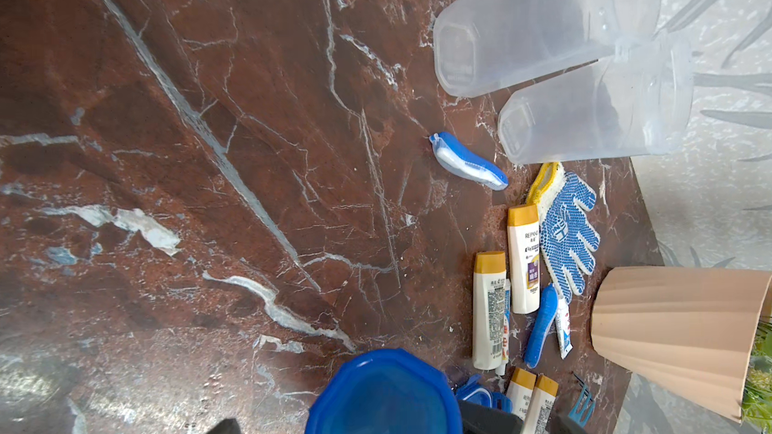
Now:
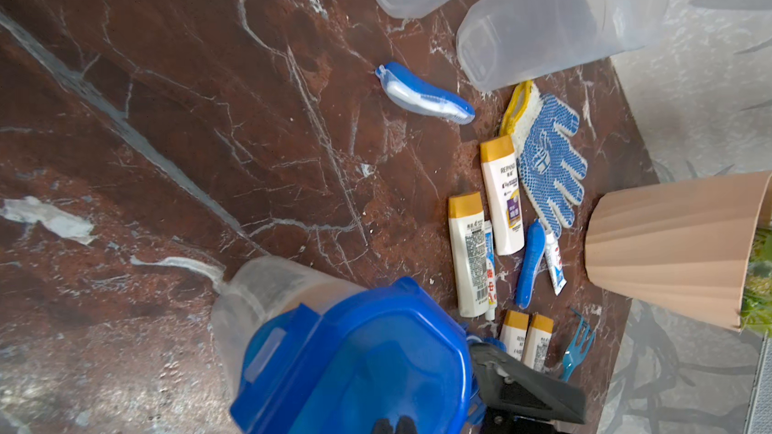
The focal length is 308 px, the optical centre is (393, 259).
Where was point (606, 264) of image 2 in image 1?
[611, 335]
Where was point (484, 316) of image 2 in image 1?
[495, 370]
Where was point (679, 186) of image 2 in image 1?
[685, 272]
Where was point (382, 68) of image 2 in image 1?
[436, 136]
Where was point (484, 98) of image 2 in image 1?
[515, 169]
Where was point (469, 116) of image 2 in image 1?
[502, 184]
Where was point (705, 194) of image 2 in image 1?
[710, 283]
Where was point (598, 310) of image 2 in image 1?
[599, 379]
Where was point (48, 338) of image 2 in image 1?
[121, 335]
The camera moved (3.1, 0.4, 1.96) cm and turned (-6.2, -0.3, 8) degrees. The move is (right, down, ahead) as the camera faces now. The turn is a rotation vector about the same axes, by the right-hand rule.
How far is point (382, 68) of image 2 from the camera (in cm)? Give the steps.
Same point in image 1: (436, 136)
Lens distortion: small, but non-square pixels can throw off triangulation
Depth by eye: about 23.6 cm
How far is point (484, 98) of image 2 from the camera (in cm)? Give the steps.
Same point in image 1: (515, 169)
Lens distortion: small, but non-square pixels can throw off triangulation
Depth by eye: about 32.4 cm
